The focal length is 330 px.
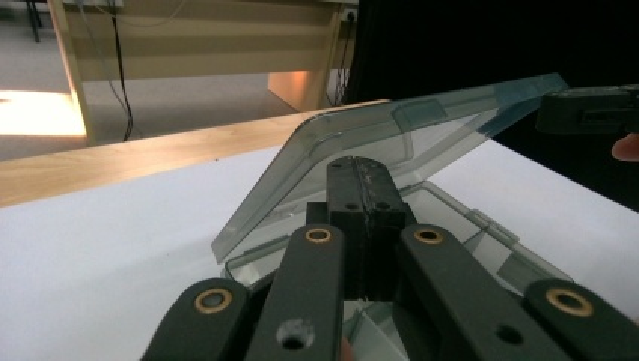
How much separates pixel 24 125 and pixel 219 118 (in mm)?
886

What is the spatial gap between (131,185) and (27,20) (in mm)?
3572

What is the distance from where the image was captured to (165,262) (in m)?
0.23

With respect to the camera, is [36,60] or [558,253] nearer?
[558,253]

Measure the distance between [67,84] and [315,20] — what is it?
149.9 cm

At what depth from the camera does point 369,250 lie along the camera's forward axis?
3.05 inches

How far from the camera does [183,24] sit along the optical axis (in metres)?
1.31

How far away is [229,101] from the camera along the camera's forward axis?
2113mm

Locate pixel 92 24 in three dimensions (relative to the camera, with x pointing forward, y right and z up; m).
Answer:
(1.144, -0.801, 0.551)

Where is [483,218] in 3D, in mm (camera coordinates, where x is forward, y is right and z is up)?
(264, 132, -31)

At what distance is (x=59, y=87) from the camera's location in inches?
72.93

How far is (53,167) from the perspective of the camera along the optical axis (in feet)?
1.04

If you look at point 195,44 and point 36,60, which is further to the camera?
point 36,60

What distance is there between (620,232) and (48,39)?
332.4cm

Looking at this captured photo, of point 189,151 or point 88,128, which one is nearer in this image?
point 189,151

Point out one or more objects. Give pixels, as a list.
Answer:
- lid (392, 136)

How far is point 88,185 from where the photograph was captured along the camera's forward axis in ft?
1.00

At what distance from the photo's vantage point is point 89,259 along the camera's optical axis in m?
0.22
